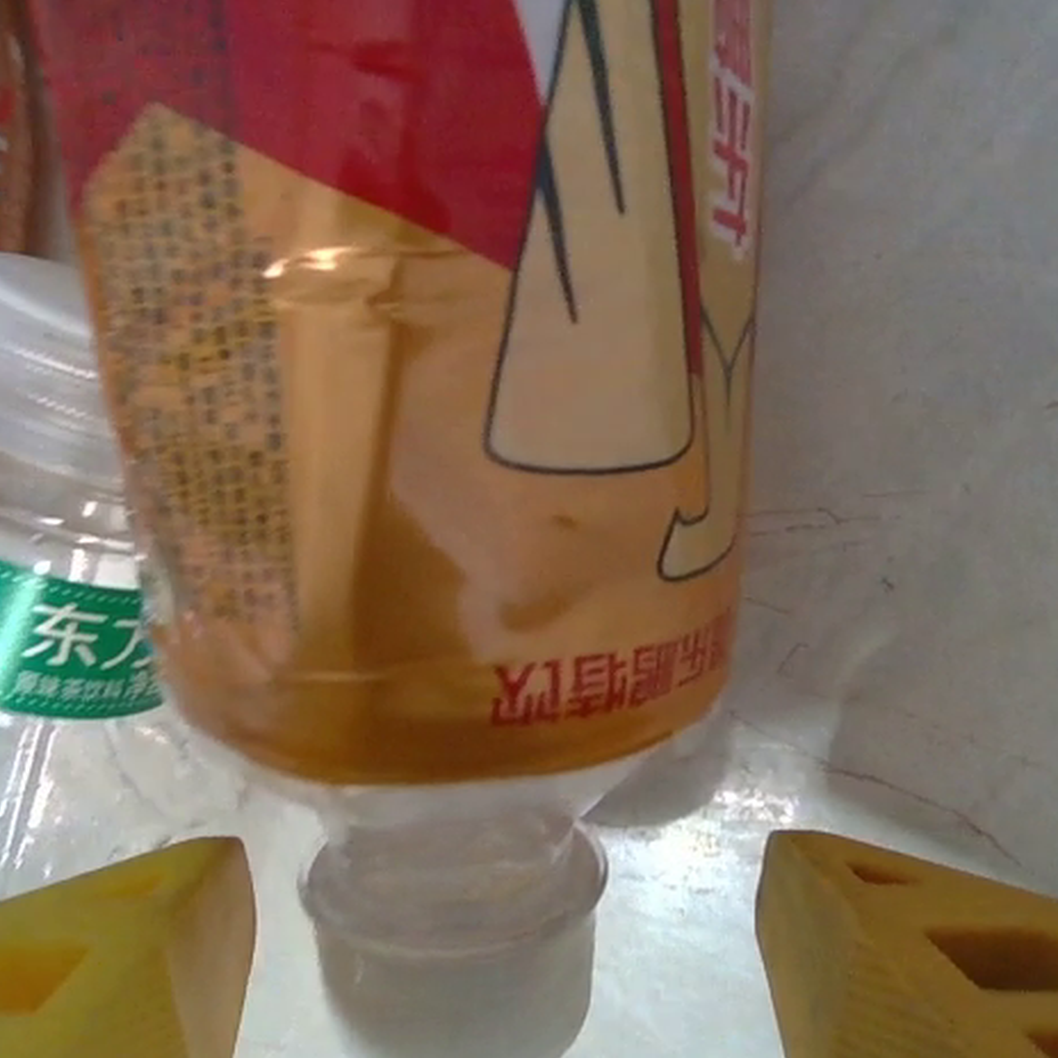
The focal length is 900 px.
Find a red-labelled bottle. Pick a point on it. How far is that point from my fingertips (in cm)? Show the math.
Where the fingertips would meet: pixel (503, 883), depth ≈ 9.3 cm
Red-labelled bottle: pixel (432, 338), depth ≈ 5.7 cm
Forward = object depth − fingertip depth = 5.7 − 9.3 = -3.6 cm
Right of the fingertips ≈ -0.5 cm
Down from the fingertips ≈ -4.8 cm
Total distance = √(forward² + right² + down²) = √((-3.6)² + (-0.5)² + (-4.8)²) = 6.0 cm
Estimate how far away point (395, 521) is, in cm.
6.1
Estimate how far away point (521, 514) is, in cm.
6.1
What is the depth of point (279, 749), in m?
0.067
